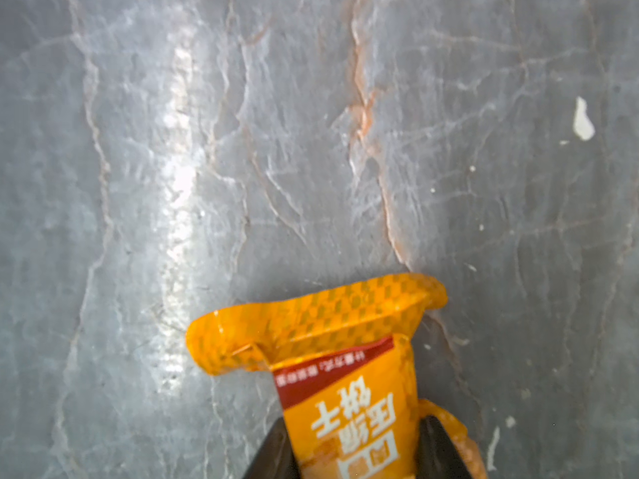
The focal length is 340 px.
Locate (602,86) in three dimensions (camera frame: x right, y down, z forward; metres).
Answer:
(0.084, -0.043, 0.091)

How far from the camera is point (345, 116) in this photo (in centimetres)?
9.4

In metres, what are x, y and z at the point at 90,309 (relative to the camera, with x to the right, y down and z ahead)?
(-0.063, 0.018, 0.100)

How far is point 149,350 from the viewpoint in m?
0.10

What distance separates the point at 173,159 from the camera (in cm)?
9.6

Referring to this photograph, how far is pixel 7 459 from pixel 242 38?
0.13 meters

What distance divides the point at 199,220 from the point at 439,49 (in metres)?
0.08

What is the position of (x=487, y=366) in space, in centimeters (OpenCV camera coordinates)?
(5.3, 3.7, 9.8)

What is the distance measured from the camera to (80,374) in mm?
102

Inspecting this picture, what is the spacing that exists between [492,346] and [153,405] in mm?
102

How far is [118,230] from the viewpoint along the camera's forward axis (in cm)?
9.8

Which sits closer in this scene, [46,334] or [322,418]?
[322,418]

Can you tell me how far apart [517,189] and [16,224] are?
0.14 metres

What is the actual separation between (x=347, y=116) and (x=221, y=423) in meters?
0.09

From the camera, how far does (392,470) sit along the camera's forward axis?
8.1cm

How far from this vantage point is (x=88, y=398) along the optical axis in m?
0.10

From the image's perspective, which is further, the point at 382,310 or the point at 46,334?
the point at 46,334

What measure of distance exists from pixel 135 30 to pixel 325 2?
51mm

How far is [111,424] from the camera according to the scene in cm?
10.3

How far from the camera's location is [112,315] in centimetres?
10.0
